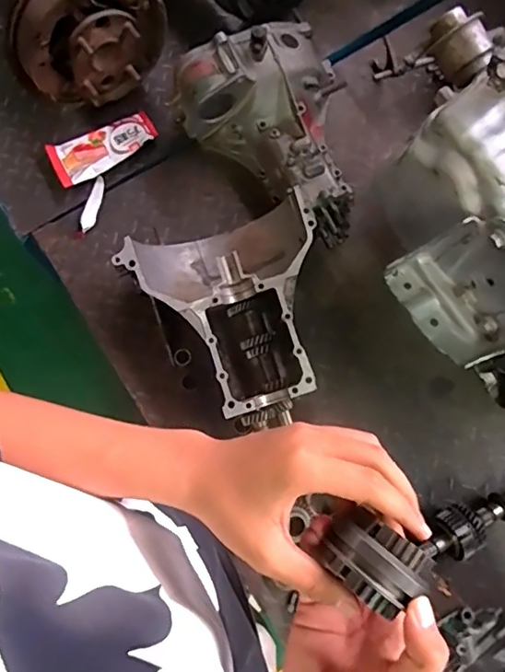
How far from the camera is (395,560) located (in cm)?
32.7

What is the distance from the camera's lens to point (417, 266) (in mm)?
731

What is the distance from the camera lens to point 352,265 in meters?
0.923

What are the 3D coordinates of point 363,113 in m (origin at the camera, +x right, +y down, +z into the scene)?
(0.201, -0.403, 0.974)

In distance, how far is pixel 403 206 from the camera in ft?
2.437

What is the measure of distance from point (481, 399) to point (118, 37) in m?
0.792

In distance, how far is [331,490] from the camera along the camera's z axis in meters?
0.334

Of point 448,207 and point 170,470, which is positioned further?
point 448,207

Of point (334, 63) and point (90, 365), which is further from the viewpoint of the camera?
point (90, 365)

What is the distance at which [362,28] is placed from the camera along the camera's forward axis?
3.419 feet

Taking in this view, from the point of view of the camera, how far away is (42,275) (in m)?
1.521

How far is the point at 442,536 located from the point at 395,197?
48.1 centimetres

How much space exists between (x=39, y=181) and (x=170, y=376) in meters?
0.415

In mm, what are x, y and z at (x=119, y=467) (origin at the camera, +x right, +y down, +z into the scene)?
(-94, 93, 382)

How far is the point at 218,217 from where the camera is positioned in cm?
93.0

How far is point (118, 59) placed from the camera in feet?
2.816

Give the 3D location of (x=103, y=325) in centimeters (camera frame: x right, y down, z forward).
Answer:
(-24.4, -1.7, 88.3)

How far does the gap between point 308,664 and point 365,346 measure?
0.576 m

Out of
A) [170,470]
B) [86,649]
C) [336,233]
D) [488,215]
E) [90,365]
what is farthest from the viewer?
[90,365]

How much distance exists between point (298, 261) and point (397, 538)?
0.509 meters

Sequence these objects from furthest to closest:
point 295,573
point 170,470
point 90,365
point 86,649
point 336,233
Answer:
point 90,365 > point 336,233 > point 170,470 > point 295,573 > point 86,649

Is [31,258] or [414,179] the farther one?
[31,258]

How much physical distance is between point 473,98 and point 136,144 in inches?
22.58
